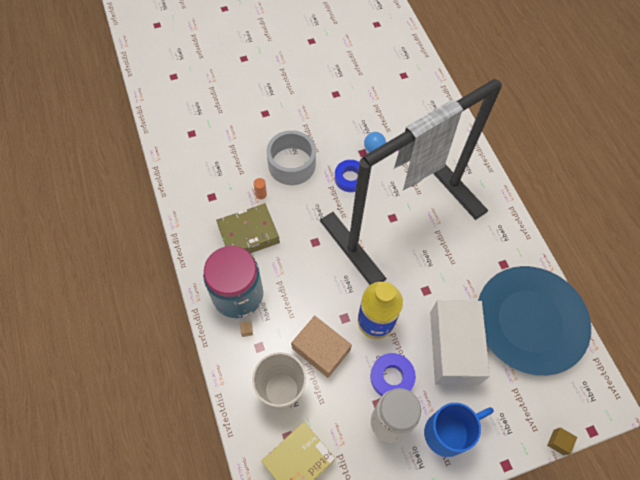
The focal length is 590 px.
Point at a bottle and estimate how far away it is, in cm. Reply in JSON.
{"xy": [379, 310], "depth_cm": 88.5}
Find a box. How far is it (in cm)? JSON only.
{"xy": [459, 343], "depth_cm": 91.7}
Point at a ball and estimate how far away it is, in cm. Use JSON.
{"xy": [374, 141], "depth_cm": 110.5}
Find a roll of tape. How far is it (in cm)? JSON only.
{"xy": [342, 170], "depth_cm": 110.1}
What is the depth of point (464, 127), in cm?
117.1
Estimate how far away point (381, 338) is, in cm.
98.3
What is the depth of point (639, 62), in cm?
237.9
